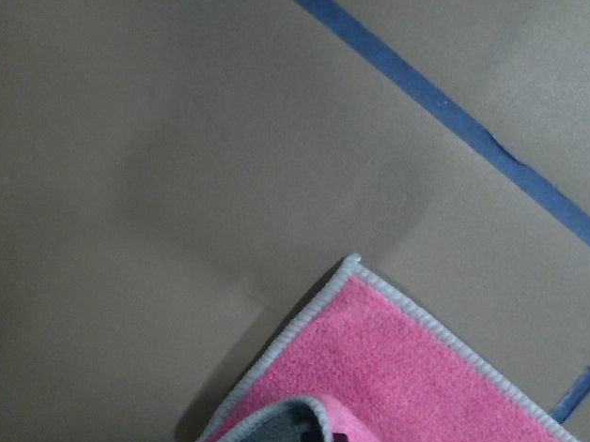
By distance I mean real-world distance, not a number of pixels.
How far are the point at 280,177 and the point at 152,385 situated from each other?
11.0 centimetres

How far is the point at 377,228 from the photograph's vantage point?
7.62 inches

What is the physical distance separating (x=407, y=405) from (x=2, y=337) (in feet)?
0.603

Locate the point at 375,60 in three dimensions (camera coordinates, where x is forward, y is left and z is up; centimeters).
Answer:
(18.6, -3.4, 6.8)

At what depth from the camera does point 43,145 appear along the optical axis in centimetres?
18.5

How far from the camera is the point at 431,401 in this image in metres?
0.199

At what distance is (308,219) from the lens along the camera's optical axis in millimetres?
192

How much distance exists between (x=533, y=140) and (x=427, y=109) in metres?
0.049

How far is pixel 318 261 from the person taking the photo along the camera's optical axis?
0.194 m

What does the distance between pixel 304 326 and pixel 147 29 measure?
0.469 ft

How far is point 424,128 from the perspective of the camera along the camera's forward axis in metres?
0.190

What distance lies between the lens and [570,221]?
196 millimetres

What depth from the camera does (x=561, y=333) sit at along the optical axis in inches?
7.89

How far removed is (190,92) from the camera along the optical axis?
0.185m

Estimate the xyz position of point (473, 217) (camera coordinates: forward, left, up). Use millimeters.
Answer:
(194, -79, 2)

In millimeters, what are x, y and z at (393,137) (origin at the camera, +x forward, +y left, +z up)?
(190, -43, 36)

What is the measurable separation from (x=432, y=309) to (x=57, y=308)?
0.547 feet

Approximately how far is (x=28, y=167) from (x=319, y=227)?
0.417ft
